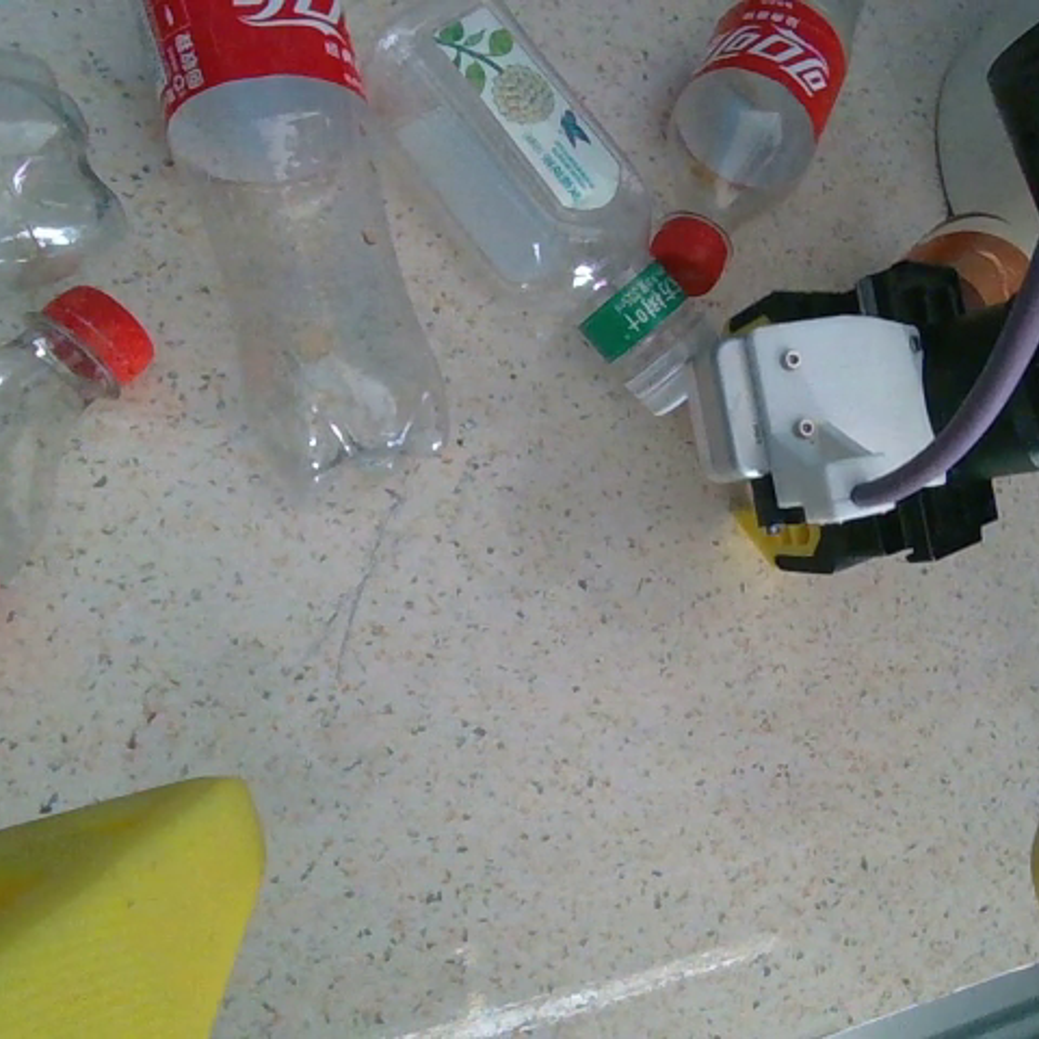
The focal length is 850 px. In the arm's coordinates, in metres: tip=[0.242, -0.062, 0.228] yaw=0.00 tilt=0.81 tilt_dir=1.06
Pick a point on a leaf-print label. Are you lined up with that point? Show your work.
Leaf-print label: pixel (533, 109)
Spot straight below the gripper: (357, 738)
Gap right in the picture ≈ 0.034 m
Gap up in the picture ≈ 0.210 m
Picture right, in the arm's axes = (cos(yaw), sin(yaw)) = (cos(0.00), sin(0.00)) = (1.000, 0.000)
Picture up, in the arm's axes = (-sin(yaw), cos(yaw)) = (0.000, 1.000)
Move = gap right × picture right + gap up × picture up = 0.034 × (1.000, 0.000) + 0.210 × (0.000, 1.000) = (0.034, 0.210) m
Target = tip + move = (0.242, -0.062) + (0.034, 0.210) = (0.276, 0.148) m
Length of the move = √(0.034² + 0.210²) = 0.213 m
Lined up (within 0.02 m)? 0.213 ≥ 0.02, so no
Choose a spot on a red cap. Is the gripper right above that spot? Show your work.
Red cap: pixel (691, 247)
Spot straight below the gripper: (357, 738)
Gap right in the picture ≈ 0.105 m
Gap up in the picture ≈ 0.184 m
Picture right, in the arm's axes = (cos(yaw), sin(yaw)) = (cos(0.00), sin(0.00)) = (1.000, 0.000)
Picture up, in the arm's axes = (-sin(yaw), cos(yaw)) = (0.000, 1.000)
Move = gap right × picture right + gap up × picture up = 0.105 × (1.000, 0.000) + 0.184 × (0.000, 1.000) = (0.105, 0.184) m
Target = tip + move = (0.242, -0.062) + (0.105, 0.184) = (0.347, 0.122) m
Length of the move = √(0.105² + 0.184²) = 0.212 m
Lined up (within 0.02 m)? 0.212 ≥ 0.02, so no
